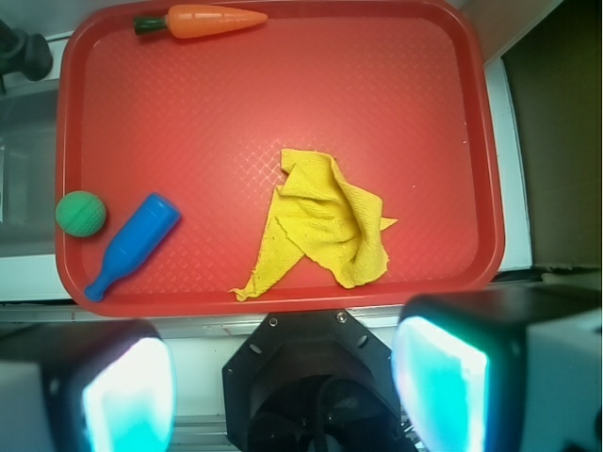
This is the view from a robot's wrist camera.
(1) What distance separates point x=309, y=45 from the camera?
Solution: 30 cm
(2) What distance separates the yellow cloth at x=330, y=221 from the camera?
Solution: 27 cm
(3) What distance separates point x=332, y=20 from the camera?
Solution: 30 cm
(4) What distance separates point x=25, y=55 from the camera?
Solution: 27 cm
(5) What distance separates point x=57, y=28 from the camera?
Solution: 30 cm
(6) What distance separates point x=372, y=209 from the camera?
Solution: 24 cm
